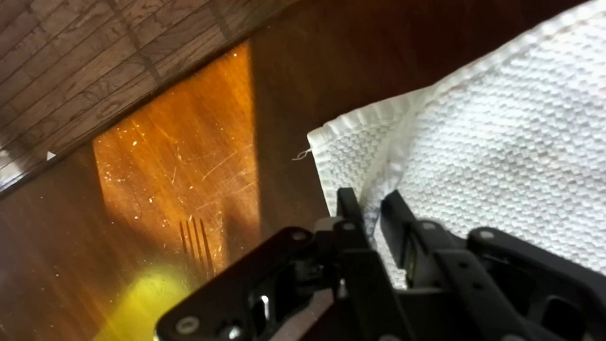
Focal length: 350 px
For the log: distance between the towel @ (511, 157) and pixel (395, 293) in inches? Just the number.

4.9

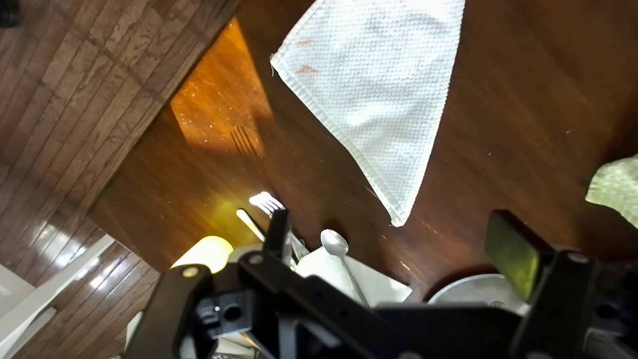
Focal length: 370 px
For the log: distance between pixel (520, 28) and the fork @ (267, 202) in inches? Just the number.

14.1

